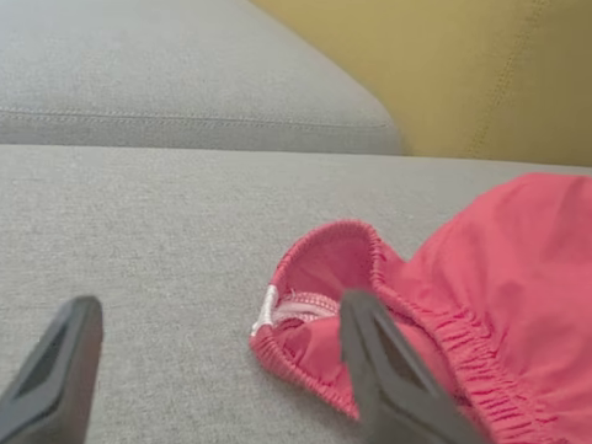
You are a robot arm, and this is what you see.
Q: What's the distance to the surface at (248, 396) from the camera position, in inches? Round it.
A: Relative to the camera, the surface at (248, 396) sits at a depth of 9 in.
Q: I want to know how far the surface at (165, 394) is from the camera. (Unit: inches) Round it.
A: The surface at (165, 394) has a depth from the camera of 9 in.
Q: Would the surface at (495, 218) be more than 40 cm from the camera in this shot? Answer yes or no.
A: no
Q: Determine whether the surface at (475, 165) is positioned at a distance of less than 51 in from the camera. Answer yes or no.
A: yes
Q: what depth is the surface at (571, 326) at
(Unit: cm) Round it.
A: Looking through the camera, the surface at (571, 326) is about 23 cm away.
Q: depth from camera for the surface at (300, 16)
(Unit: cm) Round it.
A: From the viewpoint of this photo, the surface at (300, 16) is 111 cm away.
